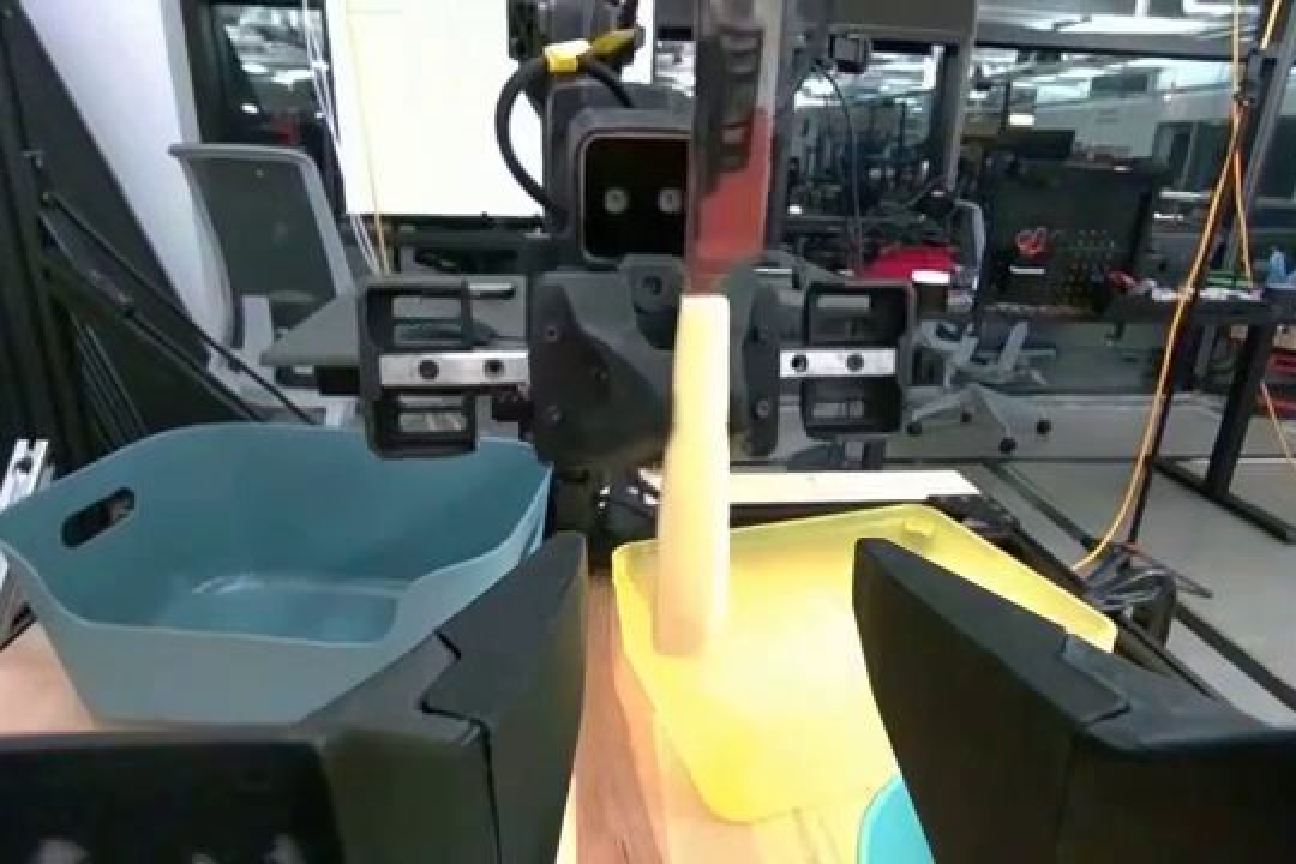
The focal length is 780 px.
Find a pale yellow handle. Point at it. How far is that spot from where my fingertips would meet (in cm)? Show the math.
Where the fingertips would meet: at (743, 563), depth ≈ 10.9 cm
Pale yellow handle: at (692, 502), depth ≈ 17.7 cm
Forward = object depth - fingertip depth = 17.7 - 10.9 = 6.8 cm
Right of the fingertips ≈ -0.5 cm
Down from the fingertips ≈ -0.2 cm
Distance = sqrt(forward^2 + right^2 + down^2) = sqrt(6.8^2 + (-0.5)^2 + (-0.2)^2) = 6.8 cm
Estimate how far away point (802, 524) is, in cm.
58.5
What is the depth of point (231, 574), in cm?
55.9
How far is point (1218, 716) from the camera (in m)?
0.061
